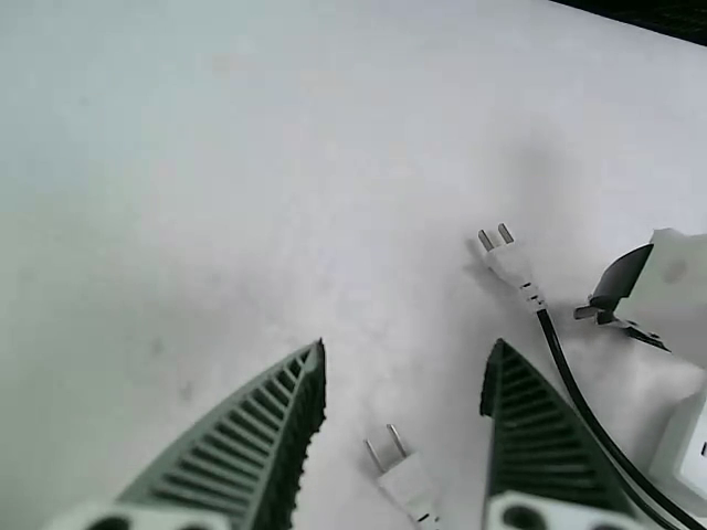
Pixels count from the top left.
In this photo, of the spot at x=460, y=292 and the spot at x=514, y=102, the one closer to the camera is the spot at x=460, y=292.
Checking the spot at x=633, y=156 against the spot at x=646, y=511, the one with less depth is the spot at x=646, y=511.
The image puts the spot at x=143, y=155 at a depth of 24.6 centimetres.
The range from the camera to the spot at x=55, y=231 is 22.9 centimetres.
